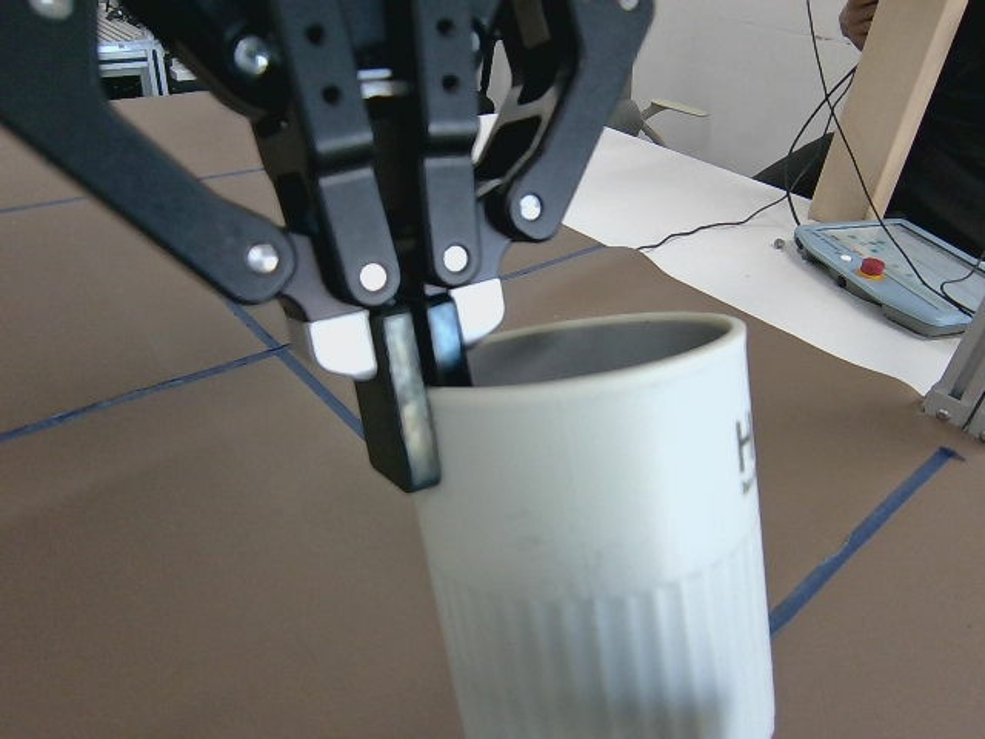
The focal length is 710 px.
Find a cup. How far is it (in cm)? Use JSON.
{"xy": [590, 519], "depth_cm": 12.9}
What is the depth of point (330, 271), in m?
0.13
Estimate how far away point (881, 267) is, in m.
0.96
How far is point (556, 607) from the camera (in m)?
0.13
